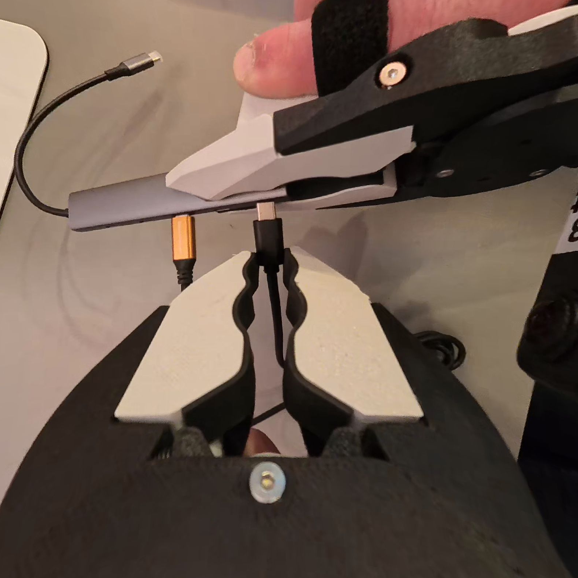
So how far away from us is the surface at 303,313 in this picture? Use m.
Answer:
Roughly 0.093 m.
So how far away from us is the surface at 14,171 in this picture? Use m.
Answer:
Roughly 0.230 m.
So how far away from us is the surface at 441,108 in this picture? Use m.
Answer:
Roughly 0.077 m.
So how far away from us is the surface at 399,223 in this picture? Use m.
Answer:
Roughly 0.236 m.
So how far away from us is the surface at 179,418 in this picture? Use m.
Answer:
Roughly 0.062 m.
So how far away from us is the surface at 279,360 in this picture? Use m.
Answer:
Roughly 0.176 m.
